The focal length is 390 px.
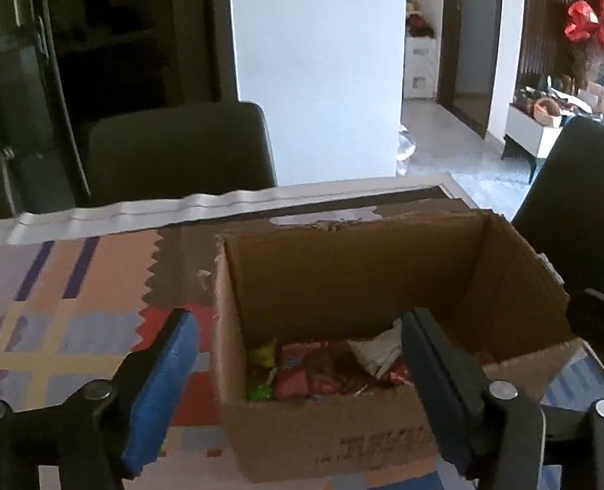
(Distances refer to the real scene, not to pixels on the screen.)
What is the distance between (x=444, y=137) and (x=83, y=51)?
2398mm

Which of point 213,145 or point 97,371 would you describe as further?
point 213,145

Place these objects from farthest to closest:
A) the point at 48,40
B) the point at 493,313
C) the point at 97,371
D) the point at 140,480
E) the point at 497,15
the point at 497,15 > the point at 48,40 > the point at 97,371 > the point at 493,313 > the point at 140,480

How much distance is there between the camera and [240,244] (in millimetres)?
291

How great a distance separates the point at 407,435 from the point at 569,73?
111.00 inches

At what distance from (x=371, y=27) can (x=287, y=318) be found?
1177 millimetres

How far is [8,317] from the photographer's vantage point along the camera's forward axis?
402mm

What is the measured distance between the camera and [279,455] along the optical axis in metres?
0.226

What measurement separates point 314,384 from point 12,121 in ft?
5.660

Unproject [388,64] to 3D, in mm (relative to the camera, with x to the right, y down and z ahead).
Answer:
(313, -642, 1255)

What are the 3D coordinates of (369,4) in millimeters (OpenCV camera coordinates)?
(232, -807, 1108)

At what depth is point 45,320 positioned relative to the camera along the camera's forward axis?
1.324 ft

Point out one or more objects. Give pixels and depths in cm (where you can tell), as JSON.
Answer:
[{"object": "cardboard box", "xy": [366, 391]}, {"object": "patterned tablecloth", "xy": [9, 353], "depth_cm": 35.7}]

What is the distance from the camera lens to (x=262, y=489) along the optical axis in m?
0.269

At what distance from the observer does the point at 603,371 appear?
316 mm

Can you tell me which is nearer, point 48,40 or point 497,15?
point 48,40

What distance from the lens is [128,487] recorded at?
0.851 ft

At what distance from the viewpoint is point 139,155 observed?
2.264 feet
